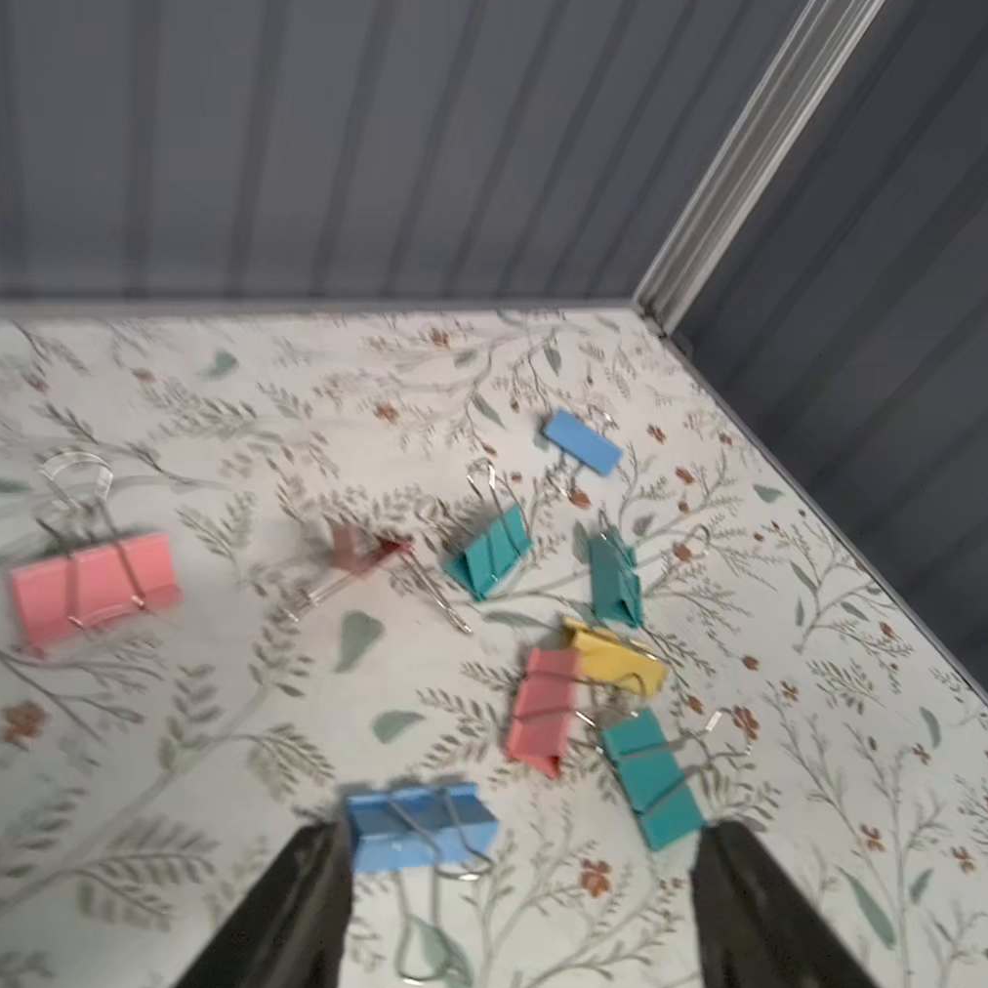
Question: Suppose the blue clip near column 423, row 827 leans over sideways onto the lone pink clip near column 94, row 588. Which side of the blue clip near column 423, row 827 should be propped, left or right, camera's view?
Answer: left

Question: If the blue clip near column 423, row 827 tows the lone pink clip near column 94, row 588 behind it, which way is the pair heading in the image, left or right?
Answer: right

